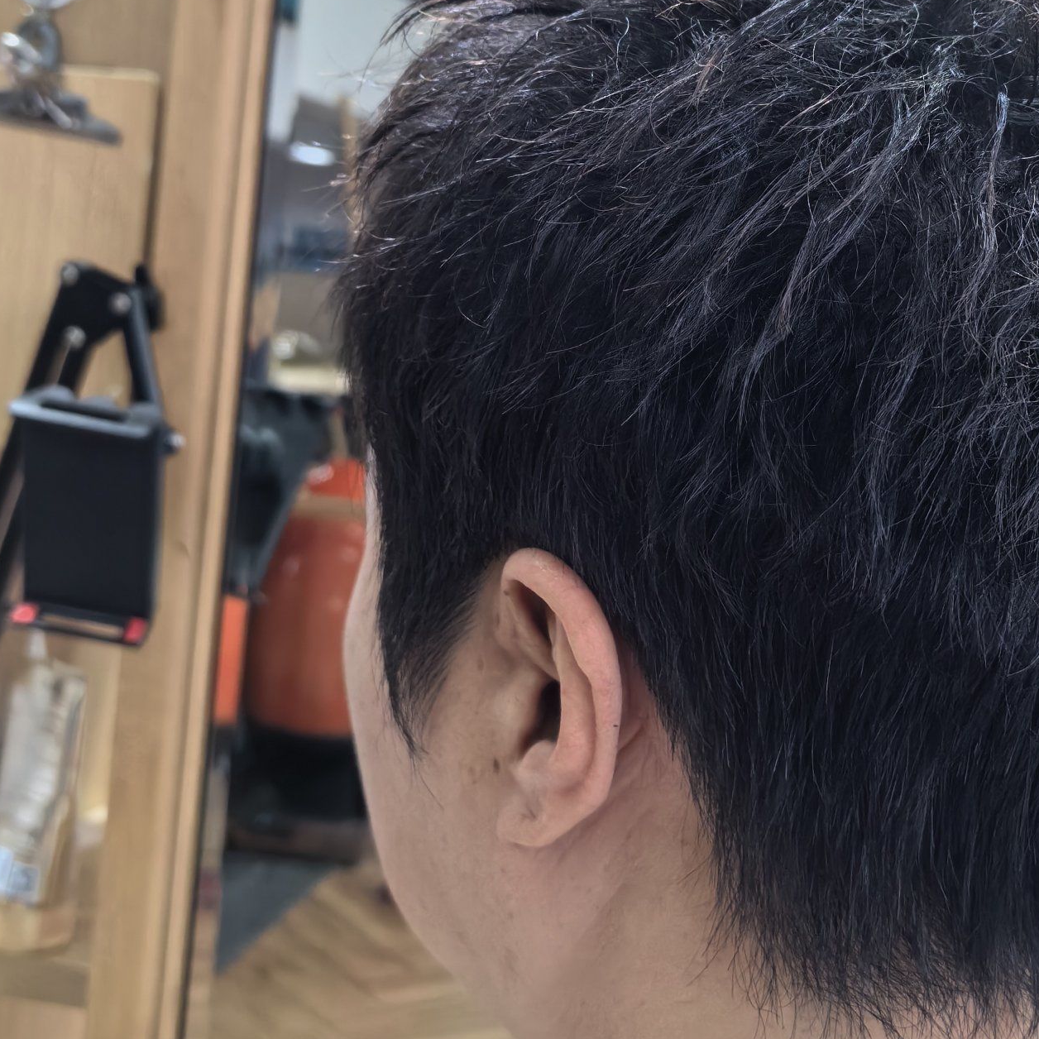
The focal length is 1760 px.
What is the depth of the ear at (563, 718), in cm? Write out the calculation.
Opposite edges: (548, 555), (544, 849)
Physical span ≈ 6.0 cm
Span in pixels = √((548 − 544)² + (849 − 555)²) = 294 px
Depth = focal length × physical span / span in pixels = 1760 × 6.0 / 294 = 35.9 cm
